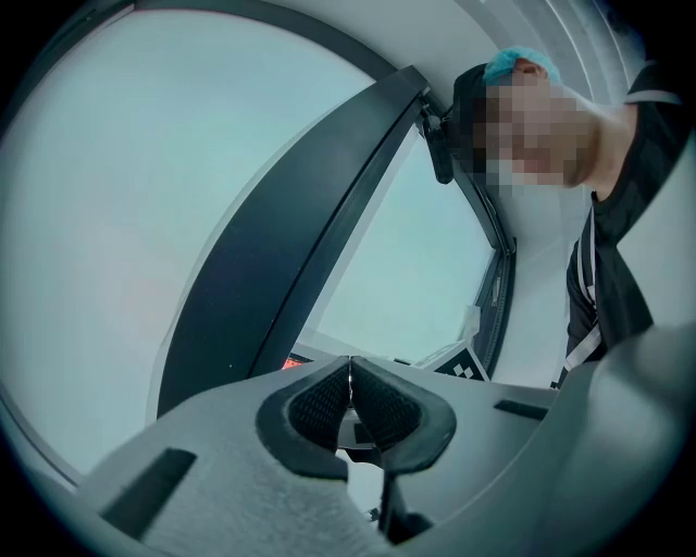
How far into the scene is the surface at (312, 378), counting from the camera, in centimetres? 8.0 cm
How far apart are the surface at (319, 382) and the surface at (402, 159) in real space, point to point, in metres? 0.551 m
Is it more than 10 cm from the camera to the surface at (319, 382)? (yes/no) no
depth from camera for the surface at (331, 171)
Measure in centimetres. 15.9 cm
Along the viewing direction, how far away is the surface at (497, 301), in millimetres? 608 mm
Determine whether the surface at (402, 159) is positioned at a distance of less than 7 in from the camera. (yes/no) no
